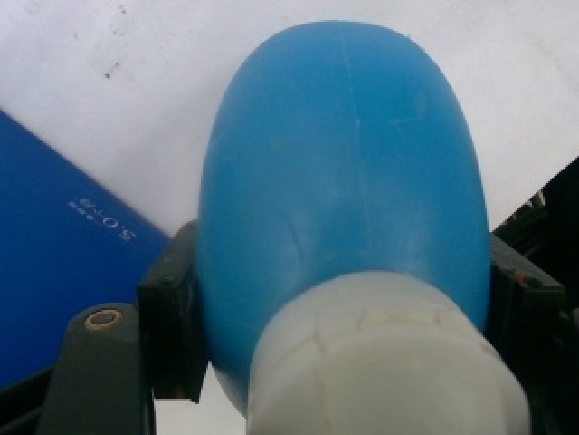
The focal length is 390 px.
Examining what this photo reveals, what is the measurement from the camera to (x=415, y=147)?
80 mm

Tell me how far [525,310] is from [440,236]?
2.2 centimetres

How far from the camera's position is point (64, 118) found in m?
0.198

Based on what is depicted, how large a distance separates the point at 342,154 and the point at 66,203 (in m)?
0.159

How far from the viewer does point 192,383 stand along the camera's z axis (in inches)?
3.16

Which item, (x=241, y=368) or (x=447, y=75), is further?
(x=447, y=75)

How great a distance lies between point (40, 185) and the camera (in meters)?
0.182

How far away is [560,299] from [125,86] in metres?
0.197

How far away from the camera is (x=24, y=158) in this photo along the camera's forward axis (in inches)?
7.31

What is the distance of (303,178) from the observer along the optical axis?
7.6cm

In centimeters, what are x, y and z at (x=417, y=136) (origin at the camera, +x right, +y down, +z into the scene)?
(2.6, -1.7, 8.1)

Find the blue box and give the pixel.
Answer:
[6,272]

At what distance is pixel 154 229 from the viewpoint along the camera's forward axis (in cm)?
21.8

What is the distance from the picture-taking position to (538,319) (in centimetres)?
7.6

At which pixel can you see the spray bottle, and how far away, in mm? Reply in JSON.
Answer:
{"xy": [344, 191], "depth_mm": 75}

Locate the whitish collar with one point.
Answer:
(386, 361)

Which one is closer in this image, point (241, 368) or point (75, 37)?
point (241, 368)

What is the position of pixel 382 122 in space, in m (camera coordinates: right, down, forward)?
(0.019, -0.019, 0.080)
